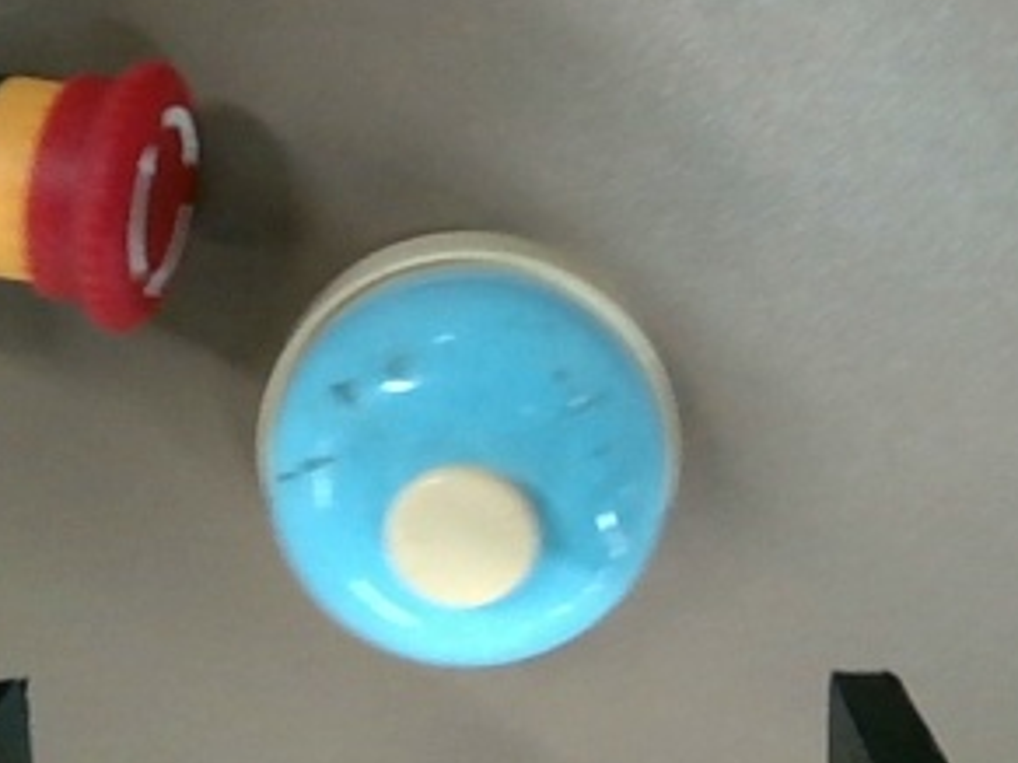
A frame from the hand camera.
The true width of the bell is 6.0 centimeters.
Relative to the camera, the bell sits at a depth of 18.2 centimeters.
